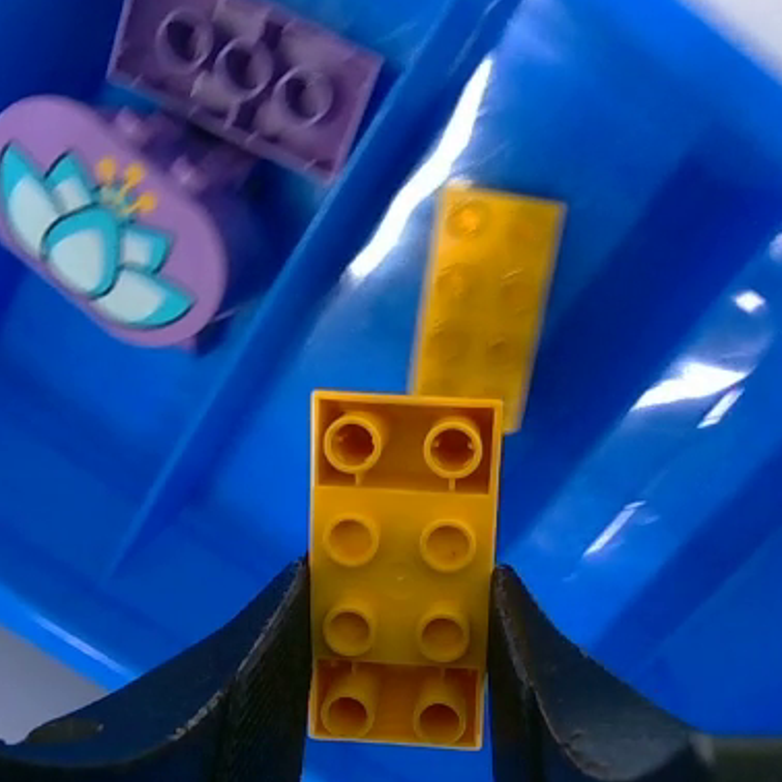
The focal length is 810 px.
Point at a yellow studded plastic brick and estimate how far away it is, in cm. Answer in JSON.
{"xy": [404, 499], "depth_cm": 13.5}
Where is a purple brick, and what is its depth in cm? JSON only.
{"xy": [216, 52], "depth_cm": 20.3}
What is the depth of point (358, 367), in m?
0.25
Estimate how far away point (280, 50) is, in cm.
20.1
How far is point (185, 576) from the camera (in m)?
0.24
